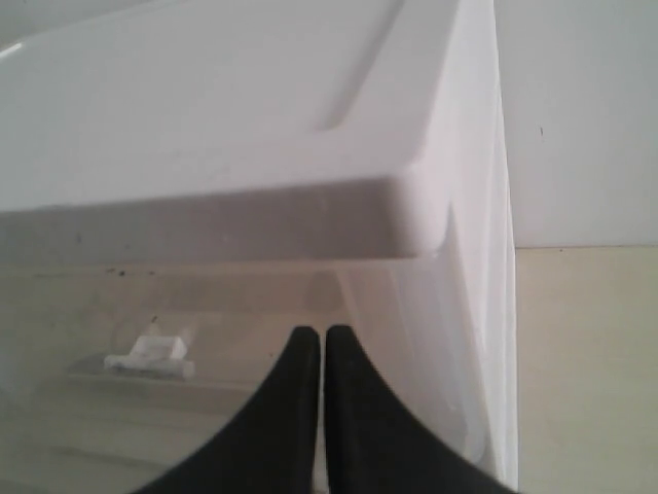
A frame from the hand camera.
Prompt: Could you figure out which of the point at (304, 467) and the point at (624, 320) is farther away?
Response: point at (624, 320)

Prompt: How far away does the point at (636, 287) sit from the point where this was shot in centimeters? Digits only.
Response: 34.0

Prompt: How far is the point at (624, 320) from the point at (304, 467) in centimeters? Digits only.
Response: 32.1

